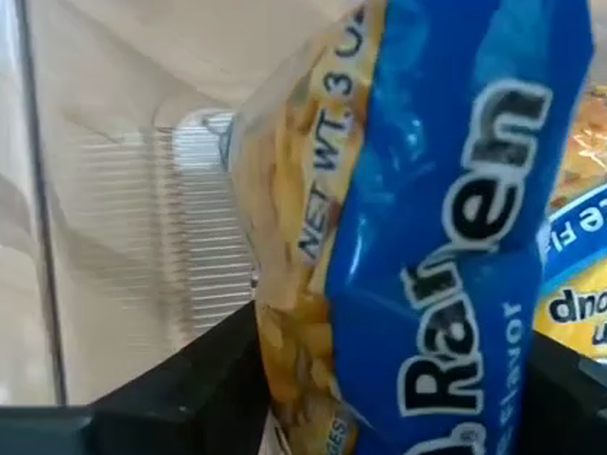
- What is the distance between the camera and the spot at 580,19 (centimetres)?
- Roughly 5cm.
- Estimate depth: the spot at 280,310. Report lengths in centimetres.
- Roughly 7cm from the viewpoint.
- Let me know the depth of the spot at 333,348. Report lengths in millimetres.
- Its depth is about 61mm.
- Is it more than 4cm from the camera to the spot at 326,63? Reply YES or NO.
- YES.
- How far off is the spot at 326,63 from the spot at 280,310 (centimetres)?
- My estimate is 4cm.
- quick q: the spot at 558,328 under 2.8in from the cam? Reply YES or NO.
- NO.
